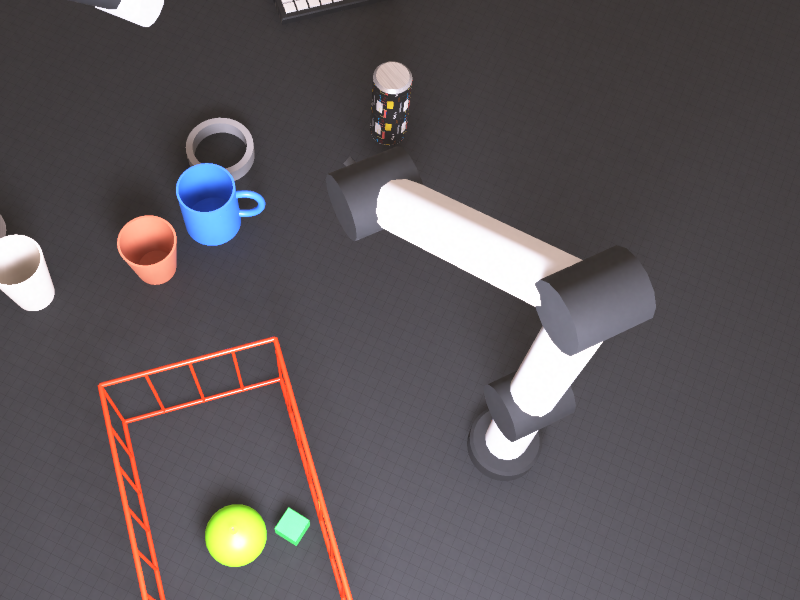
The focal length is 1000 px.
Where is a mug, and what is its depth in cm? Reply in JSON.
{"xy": [208, 196], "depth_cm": 139.4}
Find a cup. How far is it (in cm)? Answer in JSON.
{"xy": [149, 248], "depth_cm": 135.3}
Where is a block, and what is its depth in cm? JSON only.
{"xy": [292, 526], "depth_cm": 119.6}
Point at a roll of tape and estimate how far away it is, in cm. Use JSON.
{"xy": [222, 128], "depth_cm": 143.7}
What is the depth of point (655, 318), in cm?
136.8
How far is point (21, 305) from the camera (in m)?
1.298
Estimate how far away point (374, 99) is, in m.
1.370
